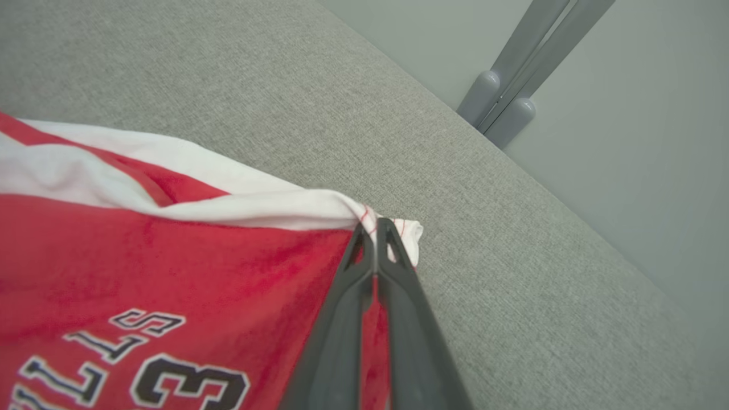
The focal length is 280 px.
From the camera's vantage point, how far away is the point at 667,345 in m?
0.18

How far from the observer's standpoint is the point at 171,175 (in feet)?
0.45

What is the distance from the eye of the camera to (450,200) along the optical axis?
0.18 metres

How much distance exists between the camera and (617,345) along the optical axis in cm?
16.6

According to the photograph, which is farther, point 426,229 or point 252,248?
point 426,229

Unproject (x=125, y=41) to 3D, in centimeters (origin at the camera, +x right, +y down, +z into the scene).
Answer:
(-15.4, -10.5, 17.4)

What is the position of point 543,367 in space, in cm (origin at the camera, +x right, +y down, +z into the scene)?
(9.6, 8.7, 14.7)

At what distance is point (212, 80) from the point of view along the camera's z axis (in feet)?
0.58

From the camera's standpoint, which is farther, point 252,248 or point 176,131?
point 176,131

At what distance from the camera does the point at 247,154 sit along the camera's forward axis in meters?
0.16

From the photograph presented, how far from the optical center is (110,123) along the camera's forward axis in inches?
5.84

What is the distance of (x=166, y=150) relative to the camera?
0.466 ft

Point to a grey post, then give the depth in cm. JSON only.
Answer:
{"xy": [516, 87], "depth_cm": 40.1}

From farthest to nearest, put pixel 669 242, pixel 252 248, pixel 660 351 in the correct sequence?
1. pixel 669 242
2. pixel 660 351
3. pixel 252 248

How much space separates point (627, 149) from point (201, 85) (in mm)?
470

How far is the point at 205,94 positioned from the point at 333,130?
80mm

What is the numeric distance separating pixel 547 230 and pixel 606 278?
0.05 metres

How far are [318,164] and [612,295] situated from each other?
21.2 cm
